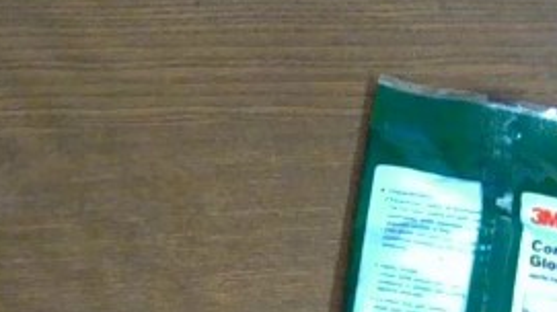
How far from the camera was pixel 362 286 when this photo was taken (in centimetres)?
30.6

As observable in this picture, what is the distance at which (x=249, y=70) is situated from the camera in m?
0.330

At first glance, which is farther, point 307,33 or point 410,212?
point 307,33

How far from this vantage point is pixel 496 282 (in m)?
0.305

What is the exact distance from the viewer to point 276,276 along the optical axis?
31.4 centimetres

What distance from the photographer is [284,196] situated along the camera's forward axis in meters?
0.321

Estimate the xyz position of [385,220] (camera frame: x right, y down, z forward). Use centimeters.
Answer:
(5.0, 3.0, 31.2)

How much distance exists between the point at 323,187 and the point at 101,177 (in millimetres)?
106

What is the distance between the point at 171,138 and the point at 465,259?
0.150 meters

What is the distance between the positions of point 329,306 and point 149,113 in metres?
0.126

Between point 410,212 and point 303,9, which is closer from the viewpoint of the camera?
point 410,212

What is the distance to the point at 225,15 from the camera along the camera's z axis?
33.4 centimetres

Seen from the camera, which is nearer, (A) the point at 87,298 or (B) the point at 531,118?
(A) the point at 87,298

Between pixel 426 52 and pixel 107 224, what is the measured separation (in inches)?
7.02

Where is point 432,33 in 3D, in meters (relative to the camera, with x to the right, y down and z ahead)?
(0.078, -0.062, 0.341)

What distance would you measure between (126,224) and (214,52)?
9.4 cm

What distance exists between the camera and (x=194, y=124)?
32.4 centimetres

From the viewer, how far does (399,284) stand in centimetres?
30.6

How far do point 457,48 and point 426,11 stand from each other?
25 mm

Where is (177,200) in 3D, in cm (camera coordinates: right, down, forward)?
(-4.8, 2.1, 31.6)

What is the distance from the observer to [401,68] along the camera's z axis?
1.105 feet
